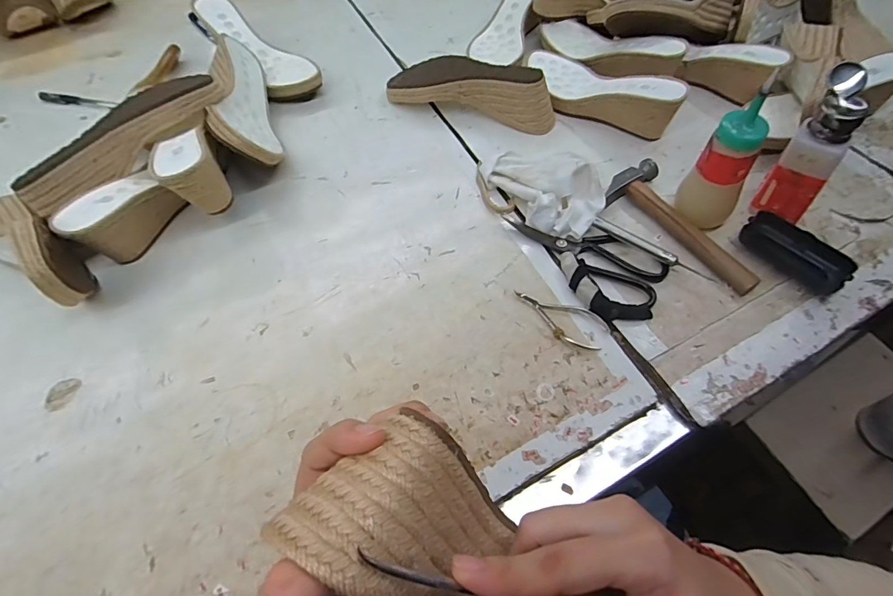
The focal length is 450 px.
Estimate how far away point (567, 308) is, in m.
0.46
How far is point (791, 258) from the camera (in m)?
0.48
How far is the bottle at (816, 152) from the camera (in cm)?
47.7
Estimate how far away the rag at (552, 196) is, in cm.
53.7
